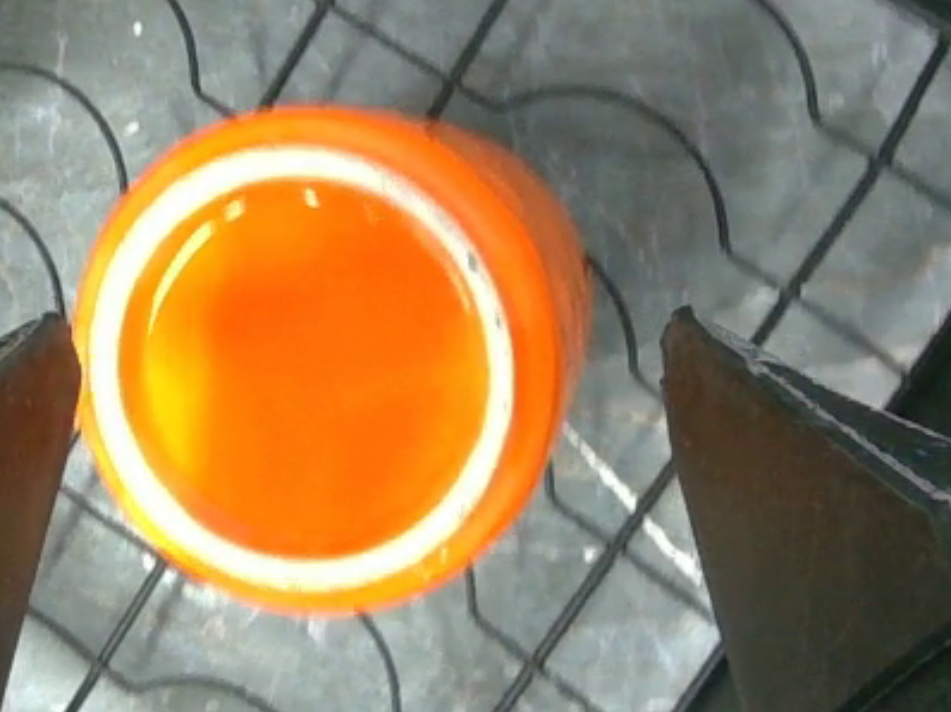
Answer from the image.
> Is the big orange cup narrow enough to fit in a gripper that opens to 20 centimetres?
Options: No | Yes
Yes
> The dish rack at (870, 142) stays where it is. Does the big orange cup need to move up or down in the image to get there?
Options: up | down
up
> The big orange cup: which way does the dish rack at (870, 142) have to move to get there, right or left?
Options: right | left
left
